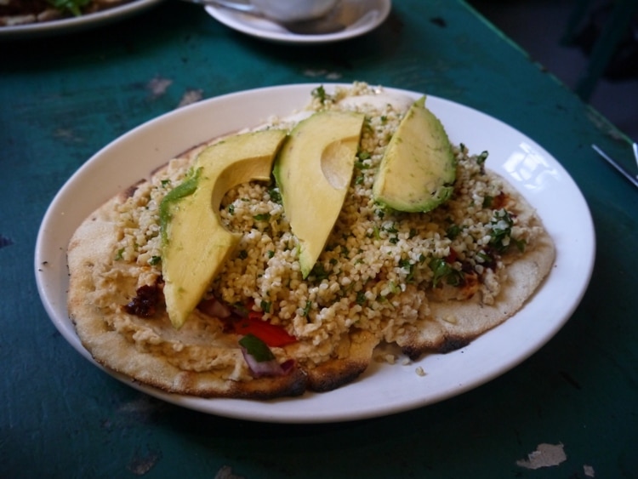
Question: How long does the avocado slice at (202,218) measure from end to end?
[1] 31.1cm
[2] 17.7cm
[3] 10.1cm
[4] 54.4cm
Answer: [3] 10.1cm

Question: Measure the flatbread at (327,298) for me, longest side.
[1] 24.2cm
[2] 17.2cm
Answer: [1] 24.2cm

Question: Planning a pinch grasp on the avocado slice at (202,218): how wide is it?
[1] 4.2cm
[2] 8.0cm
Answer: [1] 4.2cm

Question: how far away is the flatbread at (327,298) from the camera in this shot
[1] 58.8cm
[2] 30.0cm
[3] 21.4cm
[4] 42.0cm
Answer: [4] 42.0cm

